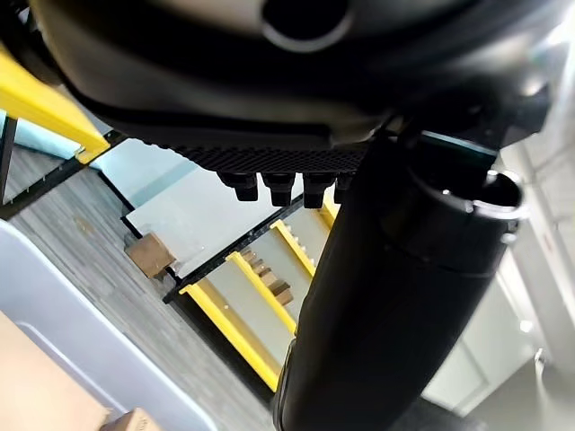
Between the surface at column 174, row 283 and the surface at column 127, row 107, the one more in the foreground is the surface at column 127, row 107.
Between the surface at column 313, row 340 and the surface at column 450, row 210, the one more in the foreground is the surface at column 450, row 210.
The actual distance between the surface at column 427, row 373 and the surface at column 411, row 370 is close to 0.004 m.
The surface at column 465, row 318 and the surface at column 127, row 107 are 0.090 m apart.
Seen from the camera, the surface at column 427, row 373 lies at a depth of 0.069 m.
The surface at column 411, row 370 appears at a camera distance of 0.069 m.
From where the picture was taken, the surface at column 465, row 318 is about 0.066 m away.
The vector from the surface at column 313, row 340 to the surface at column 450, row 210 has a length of 0.049 m.
